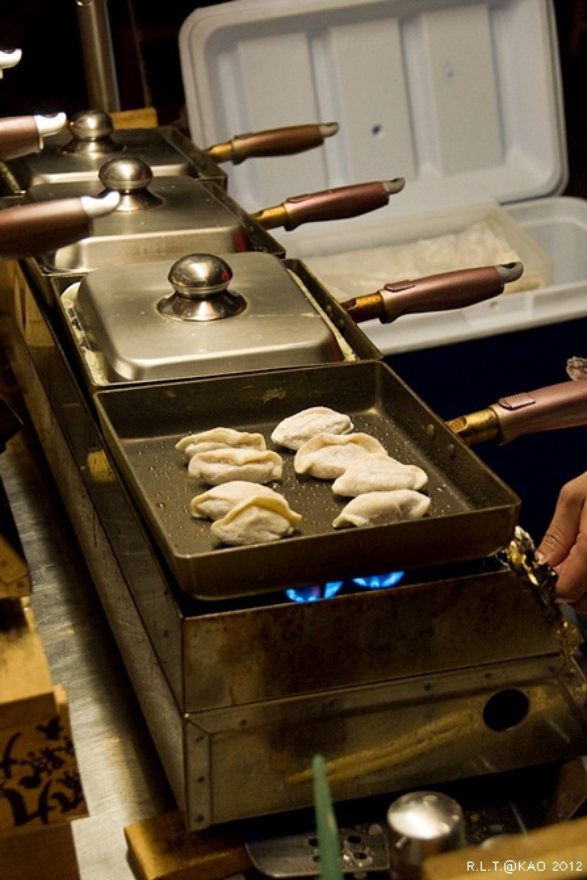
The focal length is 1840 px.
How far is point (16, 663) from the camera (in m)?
1.213
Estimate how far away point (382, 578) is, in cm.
124.7
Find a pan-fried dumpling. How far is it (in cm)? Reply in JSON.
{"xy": [382, 508], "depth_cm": 127.1}
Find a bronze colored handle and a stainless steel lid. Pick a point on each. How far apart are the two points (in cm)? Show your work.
Bronze colored handle: at (434, 293), depth ≈ 161.3 cm
Stainless steel lid: at (196, 318), depth ≈ 152.3 cm
Offset across the image ≈ 20.6 cm
Depth offset = 161.3 - 152.3 = 9.0 cm
Distance = √(offset across the image² + depth offset²) = √(20.6² + 9.0²) = 22.5 cm
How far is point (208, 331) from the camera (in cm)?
150.7
